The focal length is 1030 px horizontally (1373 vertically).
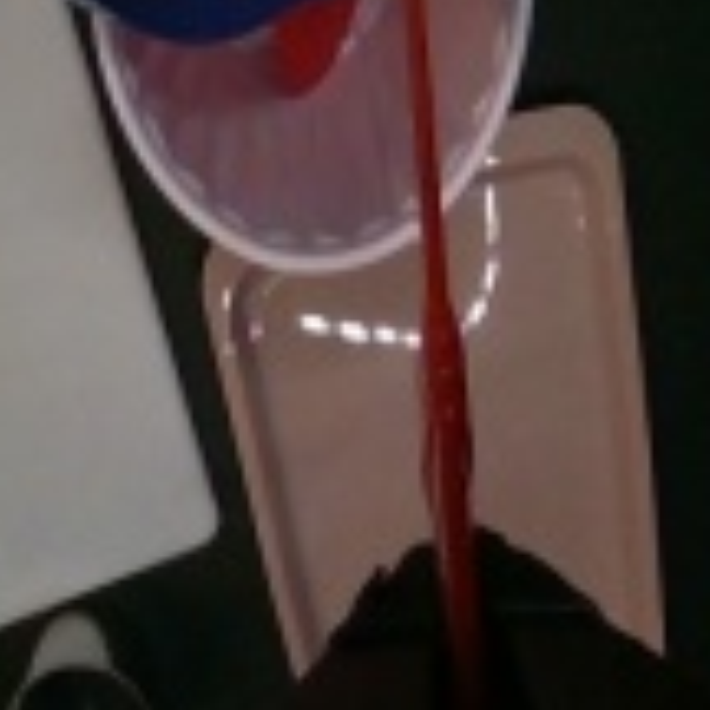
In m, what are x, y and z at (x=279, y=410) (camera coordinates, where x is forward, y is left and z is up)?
(0.405, 0.029, -0.017)

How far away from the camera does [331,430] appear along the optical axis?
41.0cm

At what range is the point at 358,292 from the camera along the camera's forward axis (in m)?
0.40

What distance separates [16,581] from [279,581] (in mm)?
103

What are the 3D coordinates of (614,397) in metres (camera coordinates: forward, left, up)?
(0.428, -0.109, -0.014)

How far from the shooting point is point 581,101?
39.7cm

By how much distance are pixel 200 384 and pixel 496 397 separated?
0.390 feet

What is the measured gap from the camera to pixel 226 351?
391 millimetres

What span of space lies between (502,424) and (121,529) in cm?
15.7

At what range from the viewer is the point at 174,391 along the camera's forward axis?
39.8 cm

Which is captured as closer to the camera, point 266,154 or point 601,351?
point 266,154

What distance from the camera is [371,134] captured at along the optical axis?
0.32 metres

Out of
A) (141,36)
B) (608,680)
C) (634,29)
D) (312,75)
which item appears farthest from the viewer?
(634,29)

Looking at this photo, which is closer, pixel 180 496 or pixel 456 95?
pixel 456 95

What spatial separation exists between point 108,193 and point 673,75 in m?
0.22

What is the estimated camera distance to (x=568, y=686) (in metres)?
0.10

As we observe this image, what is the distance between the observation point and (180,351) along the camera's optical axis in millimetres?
396

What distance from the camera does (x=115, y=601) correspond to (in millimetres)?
417

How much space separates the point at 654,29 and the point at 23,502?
27.7 cm

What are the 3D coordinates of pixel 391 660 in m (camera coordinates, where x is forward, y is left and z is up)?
(0.104, -0.004, -0.023)

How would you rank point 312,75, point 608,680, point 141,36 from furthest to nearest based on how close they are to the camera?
point 312,75 → point 141,36 → point 608,680

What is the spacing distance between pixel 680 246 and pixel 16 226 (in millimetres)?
256
